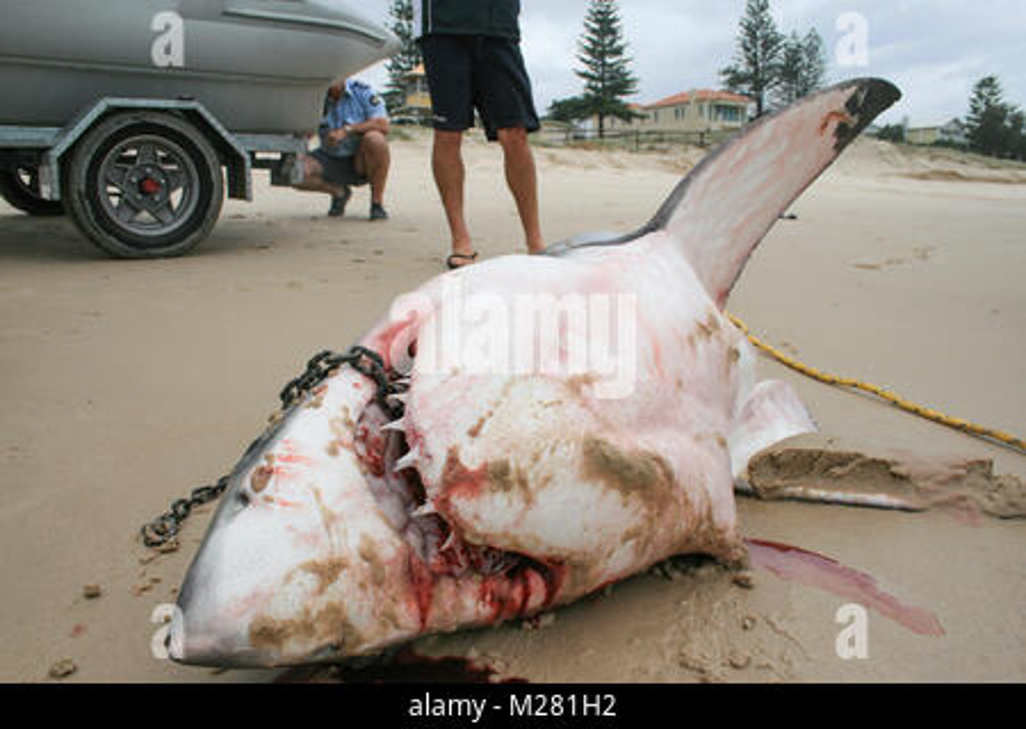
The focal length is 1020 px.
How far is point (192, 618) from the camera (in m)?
1.66
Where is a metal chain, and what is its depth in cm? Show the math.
Pixel: (288, 402)
Endpoints: (142, 538), (379, 356)
Apparent size = √((379 - 142)² + (538 - 356)²) = 299 px
Physical size ≈ 62.9 cm
Depth = focal length · physical size / apparent size = 1020 · 62.9 / 299 = 214.6 cm
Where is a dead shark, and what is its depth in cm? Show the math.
Pixel: (518, 429)
Endpoints: (183, 661), (894, 101)
Apparent size = √((894 - 183)² + (661 - 101)²) = 905 px
Physical size ≈ 171.9 cm
Depth = focal length · physical size / apparent size = 1020 · 171.9 / 905 = 193.7 cm
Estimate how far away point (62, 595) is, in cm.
224.8
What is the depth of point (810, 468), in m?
2.92
